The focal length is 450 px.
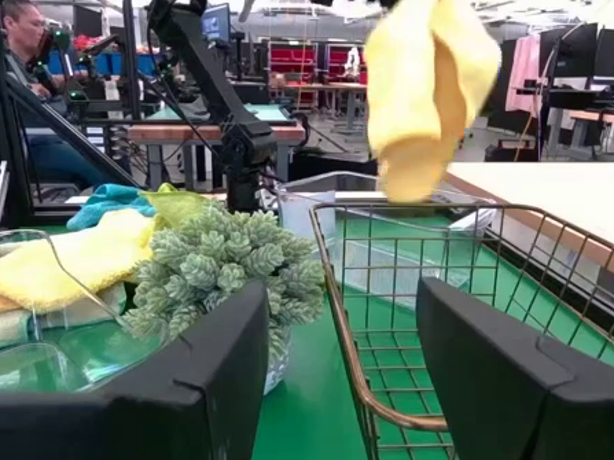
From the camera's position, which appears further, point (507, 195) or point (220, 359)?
point (507, 195)

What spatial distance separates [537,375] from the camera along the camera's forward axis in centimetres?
6.2

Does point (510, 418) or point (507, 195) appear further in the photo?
point (507, 195)

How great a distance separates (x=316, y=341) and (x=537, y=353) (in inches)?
14.15

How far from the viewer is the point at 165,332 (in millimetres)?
294

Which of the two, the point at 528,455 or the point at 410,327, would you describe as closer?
the point at 528,455

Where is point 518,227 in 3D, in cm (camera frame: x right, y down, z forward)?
(34.5, -0.4, 72.9)

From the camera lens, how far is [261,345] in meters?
0.092

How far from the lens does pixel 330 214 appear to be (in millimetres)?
550

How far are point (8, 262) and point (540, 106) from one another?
4328mm

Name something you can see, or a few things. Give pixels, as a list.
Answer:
- hanging yellow towel (426, 87)

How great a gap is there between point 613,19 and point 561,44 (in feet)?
2.741

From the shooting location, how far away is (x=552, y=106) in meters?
3.882

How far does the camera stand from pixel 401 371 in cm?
37.8

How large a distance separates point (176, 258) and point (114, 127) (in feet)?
7.302

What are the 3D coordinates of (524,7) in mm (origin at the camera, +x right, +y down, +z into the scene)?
(1977, -2028, 4066)

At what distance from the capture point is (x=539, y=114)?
385.4 centimetres

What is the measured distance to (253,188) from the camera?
735 mm
